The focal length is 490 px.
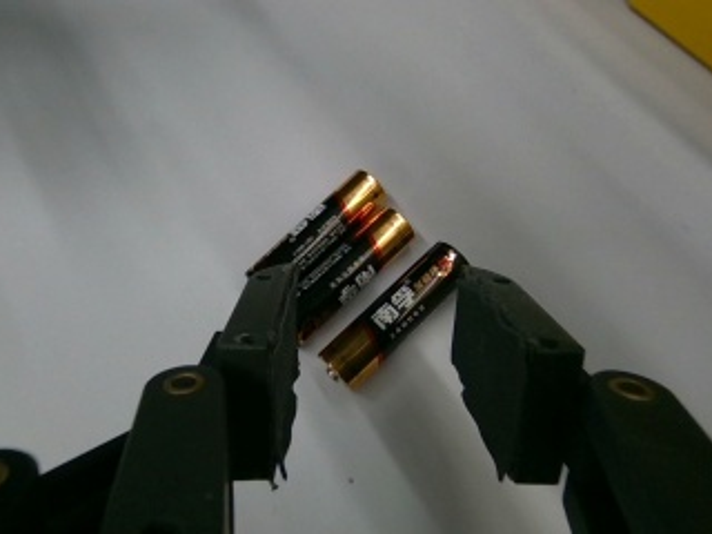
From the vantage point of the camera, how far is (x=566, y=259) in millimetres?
152

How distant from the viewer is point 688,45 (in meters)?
0.175

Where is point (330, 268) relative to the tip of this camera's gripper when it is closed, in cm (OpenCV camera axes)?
(-1.0, -0.6, 2.8)

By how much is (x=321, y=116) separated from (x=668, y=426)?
14.9 centimetres

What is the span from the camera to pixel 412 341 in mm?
145

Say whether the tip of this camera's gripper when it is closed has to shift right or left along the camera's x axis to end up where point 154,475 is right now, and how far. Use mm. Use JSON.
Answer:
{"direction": "left", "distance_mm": 24}

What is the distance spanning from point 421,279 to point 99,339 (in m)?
0.104

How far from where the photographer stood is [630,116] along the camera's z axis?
6.67 inches

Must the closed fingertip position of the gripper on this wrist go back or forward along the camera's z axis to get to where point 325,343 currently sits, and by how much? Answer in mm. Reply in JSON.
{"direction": "forward", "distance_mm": 34}

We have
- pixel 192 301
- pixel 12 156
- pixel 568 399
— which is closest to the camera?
pixel 568 399

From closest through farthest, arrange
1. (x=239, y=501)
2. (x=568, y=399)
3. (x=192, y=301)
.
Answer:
(x=568, y=399) < (x=239, y=501) < (x=192, y=301)

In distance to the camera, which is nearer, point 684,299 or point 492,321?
point 492,321

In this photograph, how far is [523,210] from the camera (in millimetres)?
159

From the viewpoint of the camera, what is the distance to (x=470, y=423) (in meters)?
0.136

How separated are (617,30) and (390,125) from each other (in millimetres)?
93

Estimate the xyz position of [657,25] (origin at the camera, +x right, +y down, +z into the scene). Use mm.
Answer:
(110, -88, 181)

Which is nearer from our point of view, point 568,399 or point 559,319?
point 568,399

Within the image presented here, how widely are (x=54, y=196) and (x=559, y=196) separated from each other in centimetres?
17.9

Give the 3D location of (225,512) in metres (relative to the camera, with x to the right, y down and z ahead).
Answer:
(-0.013, 0.024, 0.047)

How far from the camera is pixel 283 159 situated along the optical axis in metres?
0.173

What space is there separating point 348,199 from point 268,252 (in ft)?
0.096

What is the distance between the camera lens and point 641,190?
0.159 metres

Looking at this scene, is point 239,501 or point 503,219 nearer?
point 239,501

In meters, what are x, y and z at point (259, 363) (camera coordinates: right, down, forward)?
(-0.014, 0.014, 0.070)

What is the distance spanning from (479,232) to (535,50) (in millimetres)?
79

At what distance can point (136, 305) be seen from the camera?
0.510 feet

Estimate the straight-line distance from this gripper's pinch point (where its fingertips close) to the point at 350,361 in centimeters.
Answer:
2.8
